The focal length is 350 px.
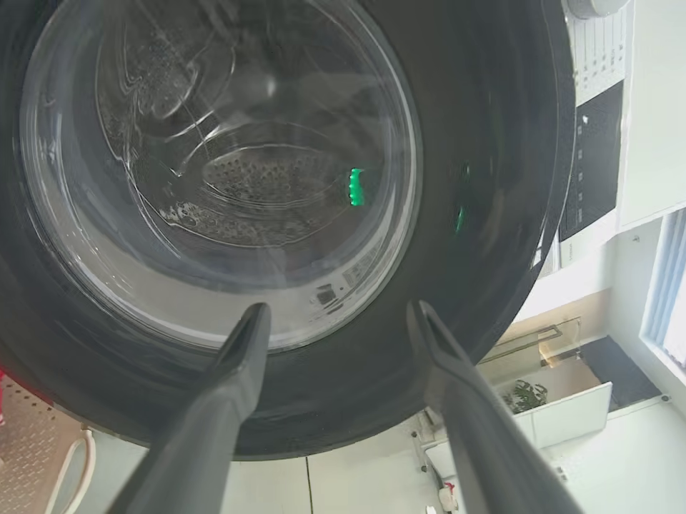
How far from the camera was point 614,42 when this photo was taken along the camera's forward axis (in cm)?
31.7

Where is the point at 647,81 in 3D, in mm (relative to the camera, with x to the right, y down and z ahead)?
(308, -178, 352)

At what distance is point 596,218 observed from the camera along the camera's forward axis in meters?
0.430

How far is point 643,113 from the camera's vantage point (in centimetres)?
37.2

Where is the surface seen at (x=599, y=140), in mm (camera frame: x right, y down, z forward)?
(270, -123, 371)

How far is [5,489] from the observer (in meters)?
0.301

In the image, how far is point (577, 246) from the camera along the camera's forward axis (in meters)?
0.440

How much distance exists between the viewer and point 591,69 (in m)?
0.324

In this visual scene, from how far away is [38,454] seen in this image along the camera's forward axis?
328 mm

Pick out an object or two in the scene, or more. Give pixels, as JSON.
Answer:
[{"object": "door", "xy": [483, 214]}]

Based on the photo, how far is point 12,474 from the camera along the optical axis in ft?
1.023
